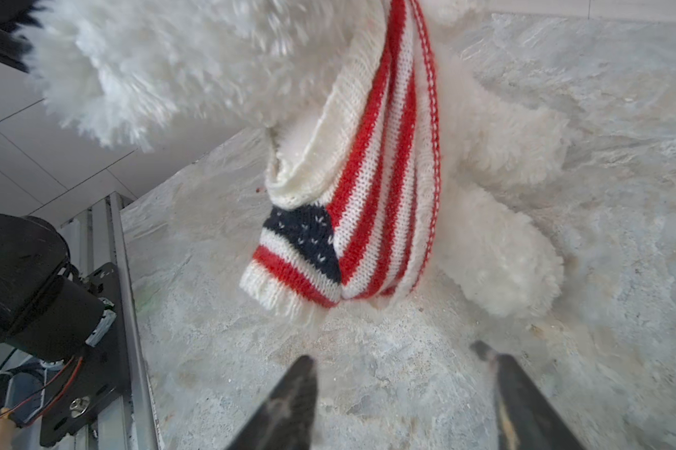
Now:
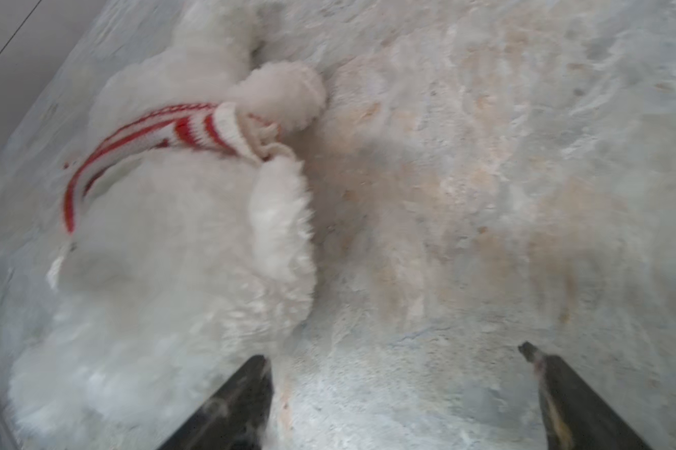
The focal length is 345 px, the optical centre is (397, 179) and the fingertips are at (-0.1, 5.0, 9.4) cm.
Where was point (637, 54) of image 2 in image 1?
out of view
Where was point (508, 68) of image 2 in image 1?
out of view
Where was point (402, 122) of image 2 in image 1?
[601, 285]
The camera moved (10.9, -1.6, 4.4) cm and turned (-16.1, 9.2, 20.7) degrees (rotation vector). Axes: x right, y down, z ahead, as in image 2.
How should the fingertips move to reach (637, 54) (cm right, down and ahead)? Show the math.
Same point in image 1: out of view, so can't triangulate
Depth by eye ~ 19.5 cm
Right of the camera ~ 13.7 cm
Down from the camera ~ -6.6 cm
Offset = (right, down, depth) - fingertips = (13.7, -6.6, 19.5) - (-0.1, 5.0, 9.4) = (13.8, -11.6, 10.1) cm
Between the fingers? no
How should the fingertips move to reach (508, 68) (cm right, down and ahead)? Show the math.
Same point in image 1: out of view, so can't triangulate
Depth by eye ~ 22.3 cm
Right of the camera ~ 7.2 cm
Down from the camera ~ -6.8 cm
Offset = (right, down, depth) - fingertips = (7.2, -6.8, 22.3) - (-0.1, 5.0, 9.4) = (7.3, -11.8, 12.9) cm
Between the fingers? no
